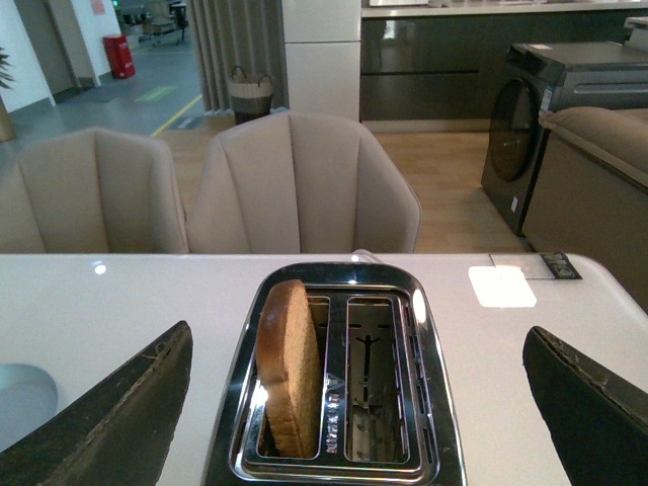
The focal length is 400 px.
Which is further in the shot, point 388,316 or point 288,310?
point 388,316

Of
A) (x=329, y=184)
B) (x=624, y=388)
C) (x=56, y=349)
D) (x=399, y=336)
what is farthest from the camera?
(x=329, y=184)

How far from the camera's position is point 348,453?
23.3 centimetres

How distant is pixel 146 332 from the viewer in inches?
22.89

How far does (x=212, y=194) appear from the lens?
81.7 cm

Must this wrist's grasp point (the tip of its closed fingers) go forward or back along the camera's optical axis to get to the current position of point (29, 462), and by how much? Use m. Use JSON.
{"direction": "back", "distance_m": 0.042}

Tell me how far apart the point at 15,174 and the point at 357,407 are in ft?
2.840

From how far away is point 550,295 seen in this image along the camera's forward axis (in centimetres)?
63.4

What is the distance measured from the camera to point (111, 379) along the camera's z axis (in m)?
0.076

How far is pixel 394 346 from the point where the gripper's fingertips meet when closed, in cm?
21.5

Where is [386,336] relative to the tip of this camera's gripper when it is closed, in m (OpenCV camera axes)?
(0.046, 0.054, 0.249)

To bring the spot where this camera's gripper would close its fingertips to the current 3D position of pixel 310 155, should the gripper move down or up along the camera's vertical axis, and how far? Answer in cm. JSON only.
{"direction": "up", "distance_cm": 22.5}

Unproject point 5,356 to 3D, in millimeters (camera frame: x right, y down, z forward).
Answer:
(-431, 148, 541)

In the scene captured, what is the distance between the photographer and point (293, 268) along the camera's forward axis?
1.223 ft

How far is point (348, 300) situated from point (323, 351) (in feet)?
0.158

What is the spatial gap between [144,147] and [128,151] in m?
0.043

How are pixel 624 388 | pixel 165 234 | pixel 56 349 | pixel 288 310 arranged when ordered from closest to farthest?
pixel 624 388
pixel 288 310
pixel 56 349
pixel 165 234

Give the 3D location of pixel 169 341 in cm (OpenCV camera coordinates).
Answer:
(-3.4, 2.1, 8.8)

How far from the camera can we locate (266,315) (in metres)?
0.262

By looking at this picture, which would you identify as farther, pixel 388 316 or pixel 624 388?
pixel 388 316

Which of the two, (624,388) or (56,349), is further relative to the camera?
(56,349)

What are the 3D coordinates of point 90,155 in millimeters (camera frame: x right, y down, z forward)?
(-504, -200, 864)

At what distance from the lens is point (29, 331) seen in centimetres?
58.3

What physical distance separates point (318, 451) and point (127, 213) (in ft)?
2.552

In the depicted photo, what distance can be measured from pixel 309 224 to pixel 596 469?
33.75 inches

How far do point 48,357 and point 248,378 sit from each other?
422 mm

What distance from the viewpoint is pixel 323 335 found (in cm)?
34.5
